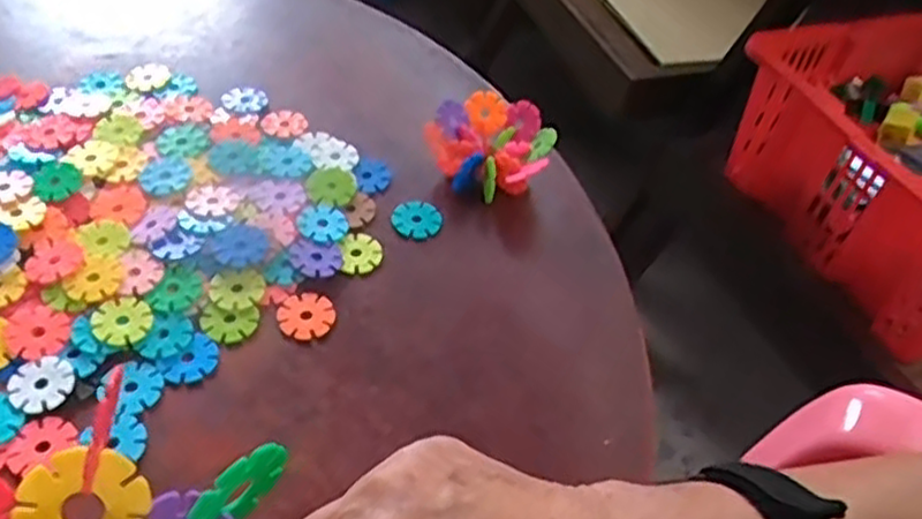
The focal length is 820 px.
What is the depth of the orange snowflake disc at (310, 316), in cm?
46.7
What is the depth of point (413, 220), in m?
0.527
